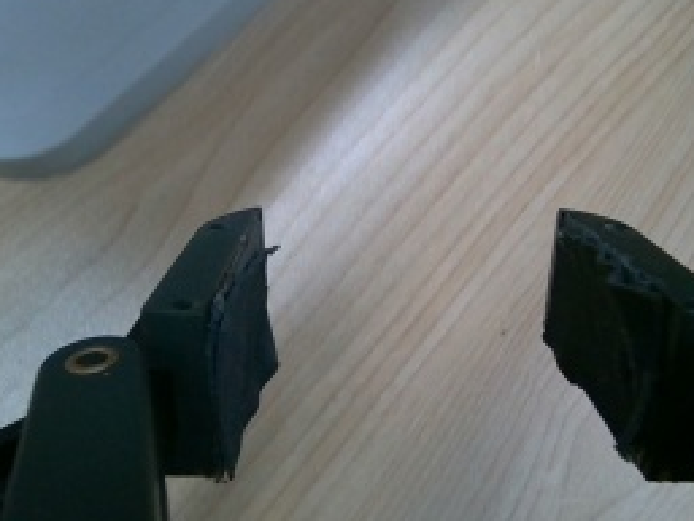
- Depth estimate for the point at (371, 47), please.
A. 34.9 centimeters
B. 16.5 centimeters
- B. 16.5 centimeters
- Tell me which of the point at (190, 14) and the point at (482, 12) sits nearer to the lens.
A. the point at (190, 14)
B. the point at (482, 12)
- A. the point at (190, 14)
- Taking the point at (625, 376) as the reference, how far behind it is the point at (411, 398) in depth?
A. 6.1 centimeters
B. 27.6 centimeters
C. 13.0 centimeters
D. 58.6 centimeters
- A. 6.1 centimeters
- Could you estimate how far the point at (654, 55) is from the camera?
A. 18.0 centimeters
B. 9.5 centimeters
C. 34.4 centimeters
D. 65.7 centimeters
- A. 18.0 centimeters
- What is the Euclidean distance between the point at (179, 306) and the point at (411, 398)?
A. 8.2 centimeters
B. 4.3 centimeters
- A. 8.2 centimeters
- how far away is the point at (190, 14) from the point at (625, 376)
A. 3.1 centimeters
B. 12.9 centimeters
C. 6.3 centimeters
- B. 12.9 centimeters
